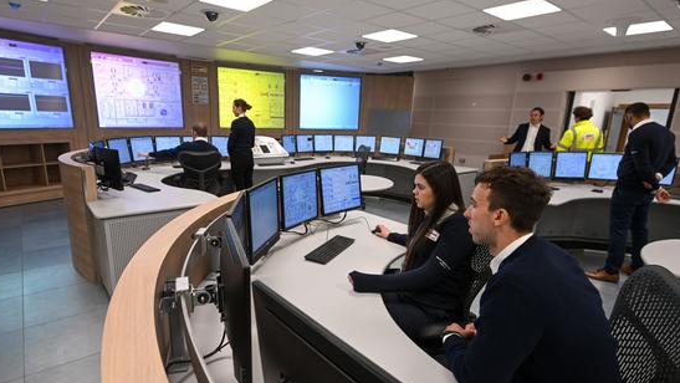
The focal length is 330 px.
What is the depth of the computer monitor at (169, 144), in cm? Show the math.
Edges: (155, 143), (181, 143)
Actual size: about 39.0 cm
Size in pixels = 181 - 155 = 26 px
Distance = focal length * actual size / size in pixels = 330 * 39.0 / 26 = 495.0 cm
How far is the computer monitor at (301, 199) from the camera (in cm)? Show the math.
Edges: (297, 171), (300, 224)
Actual size: about 30.7 cm
Size in pixels = sqrt((300 - 297)^2 + (224 - 171)^2) = 53 px
Distance = focal length * actual size / size in pixels = 330 * 30.7 / 53 = 191.2 cm
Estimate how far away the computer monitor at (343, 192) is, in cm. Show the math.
Edges: (340, 164), (340, 213)
Actual size: about 32.3 cm
Size in pixels = 213 - 164 = 49 px
Distance = focal length * actual size / size in pixels = 330 * 32.3 / 49 = 217.5 cm
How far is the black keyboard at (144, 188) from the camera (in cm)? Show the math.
Edges: (130, 184), (158, 191)
Actual size: about 27.7 cm
Size in pixels = sqrt((158 - 130)^2 + (191 - 184)^2) = 29 px
Distance = focal length * actual size / size in pixels = 330 * 27.7 / 29 = 315.2 cm
